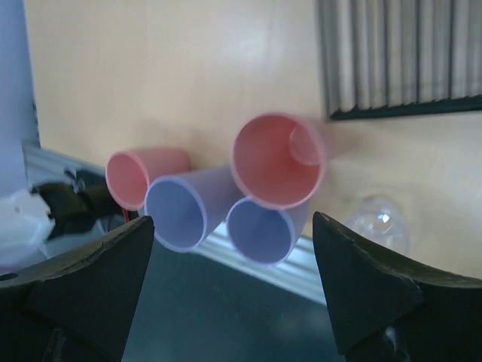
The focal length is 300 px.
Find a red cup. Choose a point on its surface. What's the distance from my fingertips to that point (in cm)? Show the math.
Where the fingertips would meet: pixel (232, 221), depth ~ 14.9 cm
Red cup: pixel (280, 150), depth ~ 34.8 cm
Forward = object depth - fingertip depth = 34.8 - 14.9 = 19.9 cm
Right of the fingertips ~ 5.0 cm
Down from the fingertips ~ -5.7 cm
Distance = sqrt(forward**2 + right**2 + down**2) = sqrt(19.9**2 + 5.0**2 + (-5.7)**2) = 21.3 cm
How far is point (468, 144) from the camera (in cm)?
29.3
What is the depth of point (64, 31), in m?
0.518
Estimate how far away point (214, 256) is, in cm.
48.8
